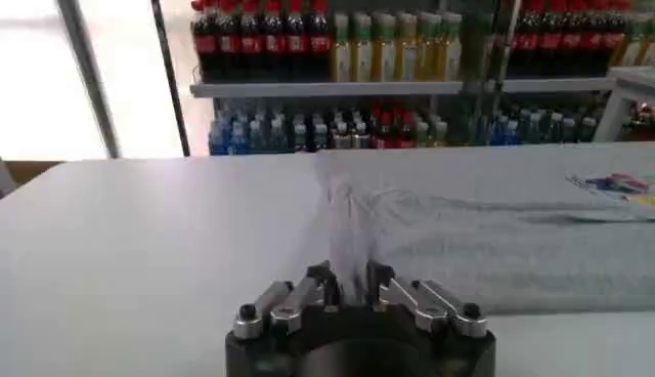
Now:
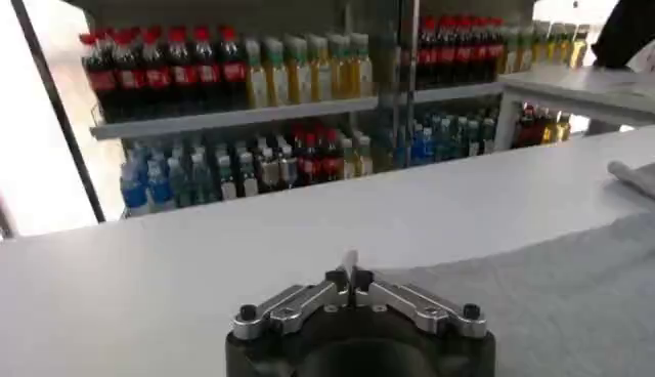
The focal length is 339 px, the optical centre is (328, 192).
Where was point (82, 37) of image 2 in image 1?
[193, 4]
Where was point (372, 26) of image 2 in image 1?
[468, 5]
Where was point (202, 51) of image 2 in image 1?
[293, 22]
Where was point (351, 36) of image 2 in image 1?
[444, 15]
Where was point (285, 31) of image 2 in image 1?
[374, 7]
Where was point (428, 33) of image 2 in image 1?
[531, 15]
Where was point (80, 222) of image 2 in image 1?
[172, 171]
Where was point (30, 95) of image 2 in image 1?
[147, 55]
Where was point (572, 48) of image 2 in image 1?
out of view
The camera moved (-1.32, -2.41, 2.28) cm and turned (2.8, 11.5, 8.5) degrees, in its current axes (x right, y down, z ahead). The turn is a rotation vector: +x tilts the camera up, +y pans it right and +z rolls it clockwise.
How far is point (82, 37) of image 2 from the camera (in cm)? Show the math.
Same point in image 1: (193, 4)
Lens distortion: small
With the camera's turn undone = (193, 4) rotated by (-2.8, -11.5, -8.5) degrees = (82, 34)
Disparity in y = 34 - 37 = -3 px, too small to triangulate
Depth: about 89.8 cm
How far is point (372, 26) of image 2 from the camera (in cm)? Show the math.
Same point in image 1: (468, 5)
Lens distortion: small
With the camera's turn undone = (468, 5) rotated by (-2.8, -11.5, -8.5) degrees = (366, 23)
Disparity in x = 366 - 372 = -6 px, too small to triangulate
Depth: about 113.8 cm
